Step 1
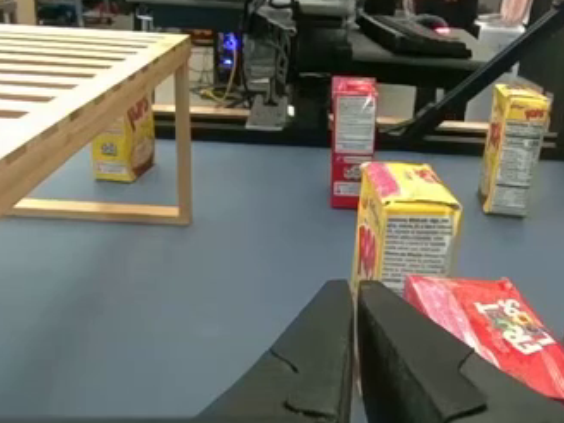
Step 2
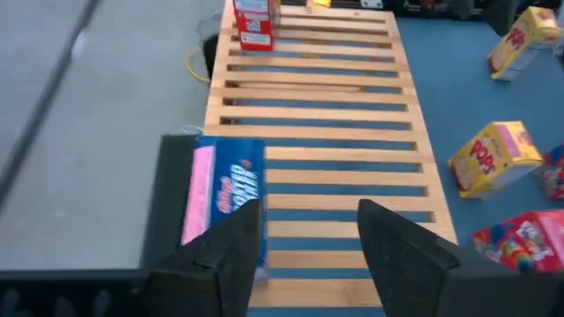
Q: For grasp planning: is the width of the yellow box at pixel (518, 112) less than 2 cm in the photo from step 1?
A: no
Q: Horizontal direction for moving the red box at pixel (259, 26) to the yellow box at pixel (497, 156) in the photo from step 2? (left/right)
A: right
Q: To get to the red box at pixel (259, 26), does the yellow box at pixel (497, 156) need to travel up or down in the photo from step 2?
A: up
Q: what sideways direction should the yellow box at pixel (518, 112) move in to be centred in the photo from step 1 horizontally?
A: left
